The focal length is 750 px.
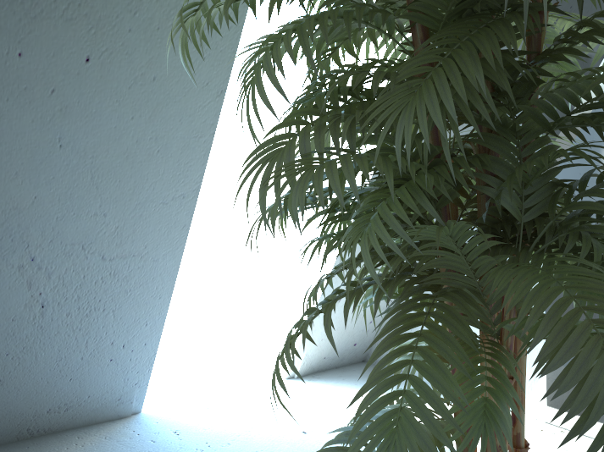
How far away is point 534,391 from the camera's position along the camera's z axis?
2696 mm

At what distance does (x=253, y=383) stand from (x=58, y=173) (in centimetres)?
155

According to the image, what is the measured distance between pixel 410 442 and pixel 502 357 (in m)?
0.24

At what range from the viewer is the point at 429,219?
1206 millimetres

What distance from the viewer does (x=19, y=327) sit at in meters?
2.29

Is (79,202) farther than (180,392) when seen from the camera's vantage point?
No

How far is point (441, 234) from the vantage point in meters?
1.06

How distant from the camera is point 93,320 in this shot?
2432mm

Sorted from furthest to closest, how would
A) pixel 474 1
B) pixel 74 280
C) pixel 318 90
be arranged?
pixel 74 280 > pixel 318 90 > pixel 474 1

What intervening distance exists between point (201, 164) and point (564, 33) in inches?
50.1

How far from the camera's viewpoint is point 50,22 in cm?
170

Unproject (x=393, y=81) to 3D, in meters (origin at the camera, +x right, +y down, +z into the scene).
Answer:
(0.12, -0.19, 0.99)

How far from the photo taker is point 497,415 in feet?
3.42

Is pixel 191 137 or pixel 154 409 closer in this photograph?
pixel 191 137

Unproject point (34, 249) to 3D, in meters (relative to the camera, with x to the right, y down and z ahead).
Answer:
(-0.77, 0.07, 2.11)

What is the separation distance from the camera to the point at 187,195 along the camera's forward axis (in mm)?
2271

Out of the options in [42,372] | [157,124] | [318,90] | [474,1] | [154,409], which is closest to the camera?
[474,1]

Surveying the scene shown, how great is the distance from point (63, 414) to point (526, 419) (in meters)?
1.66

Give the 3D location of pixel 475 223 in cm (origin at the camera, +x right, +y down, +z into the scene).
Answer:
(28, 0, 121)

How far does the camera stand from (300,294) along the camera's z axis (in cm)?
310

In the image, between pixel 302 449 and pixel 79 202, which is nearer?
pixel 79 202

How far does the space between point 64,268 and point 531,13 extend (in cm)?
160

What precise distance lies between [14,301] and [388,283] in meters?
1.41
